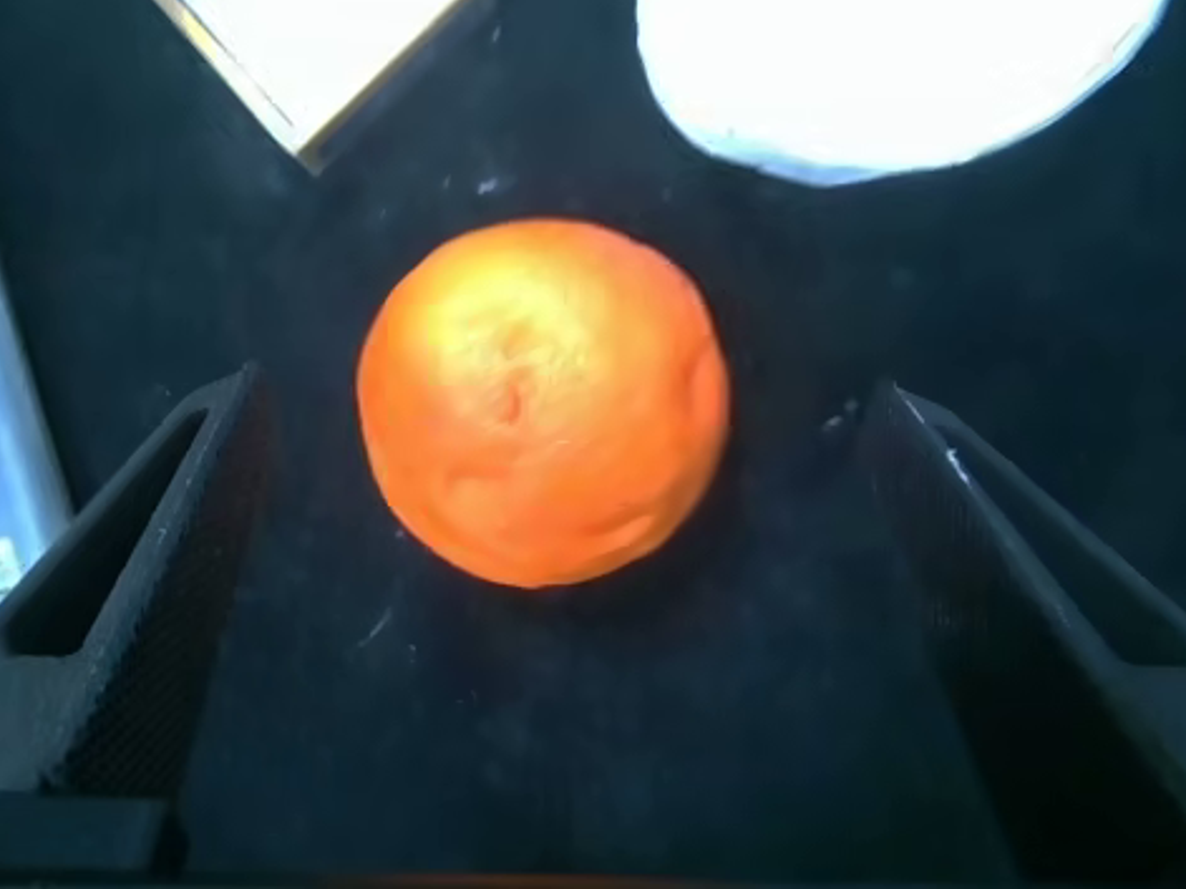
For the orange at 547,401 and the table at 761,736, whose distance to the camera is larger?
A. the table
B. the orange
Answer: A
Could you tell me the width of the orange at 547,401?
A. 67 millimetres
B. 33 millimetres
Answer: A
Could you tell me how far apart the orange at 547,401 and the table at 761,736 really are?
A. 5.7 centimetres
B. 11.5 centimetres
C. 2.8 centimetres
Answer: B
